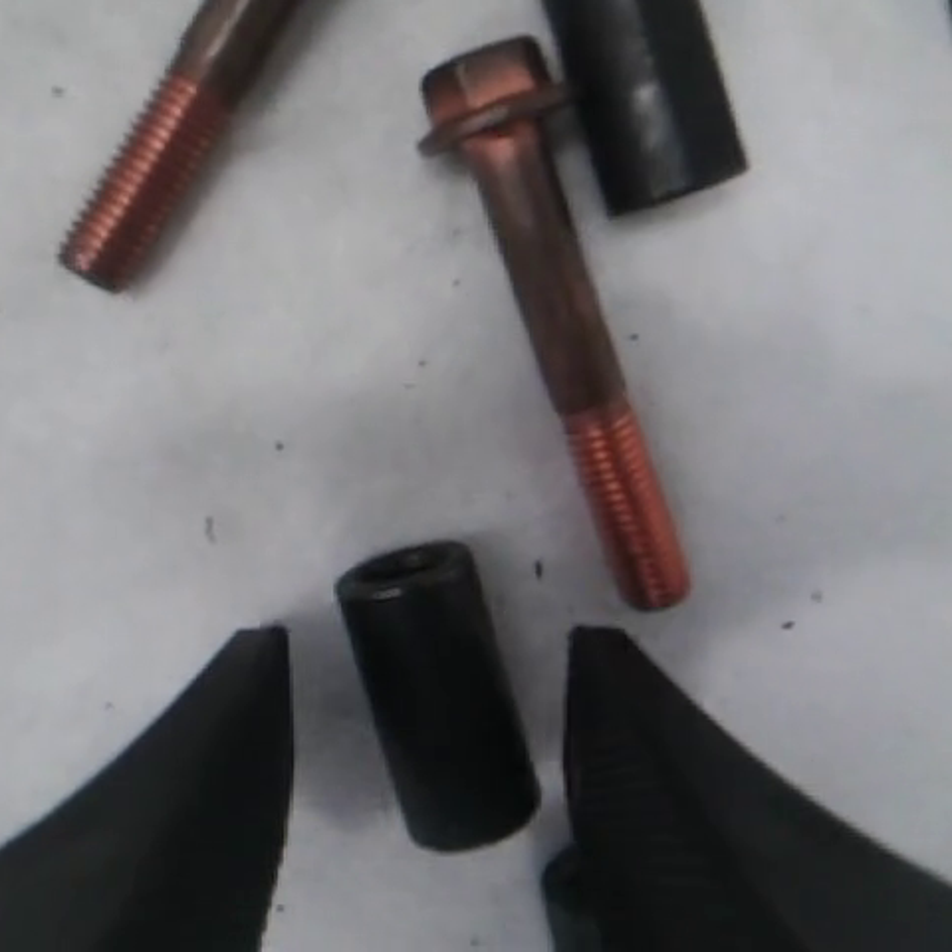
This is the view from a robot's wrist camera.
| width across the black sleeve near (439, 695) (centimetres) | 1.6 |
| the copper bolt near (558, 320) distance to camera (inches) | 4.6 |
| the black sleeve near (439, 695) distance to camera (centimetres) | 11.3 |
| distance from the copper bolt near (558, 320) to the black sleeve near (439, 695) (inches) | 1.8 |
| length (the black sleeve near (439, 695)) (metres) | 0.036 |
